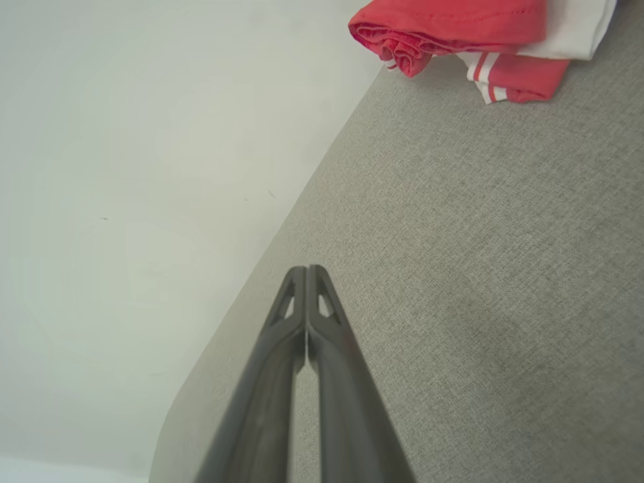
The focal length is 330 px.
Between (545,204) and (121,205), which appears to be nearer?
(545,204)

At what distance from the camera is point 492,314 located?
15.9 cm

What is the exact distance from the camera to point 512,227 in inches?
6.68

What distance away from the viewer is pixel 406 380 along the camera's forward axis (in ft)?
0.598

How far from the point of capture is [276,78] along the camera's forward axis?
1.766ft

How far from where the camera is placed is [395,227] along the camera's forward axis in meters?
0.256

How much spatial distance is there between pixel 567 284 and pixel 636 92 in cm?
9.3

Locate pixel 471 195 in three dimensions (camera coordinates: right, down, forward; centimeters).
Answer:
(9.1, -2.8, 20.2)

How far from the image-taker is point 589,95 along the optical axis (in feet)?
0.543

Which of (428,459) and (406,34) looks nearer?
(428,459)

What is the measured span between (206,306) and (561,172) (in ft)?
2.144

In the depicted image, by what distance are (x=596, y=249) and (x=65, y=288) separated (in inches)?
27.92

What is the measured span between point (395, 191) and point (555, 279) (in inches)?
6.07

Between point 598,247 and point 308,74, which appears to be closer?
point 598,247

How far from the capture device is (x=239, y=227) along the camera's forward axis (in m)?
0.625

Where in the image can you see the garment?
(465,34)

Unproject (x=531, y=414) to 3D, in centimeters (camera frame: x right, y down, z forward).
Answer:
(8.7, 7.1, 12.9)

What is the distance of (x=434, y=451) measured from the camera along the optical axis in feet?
0.504
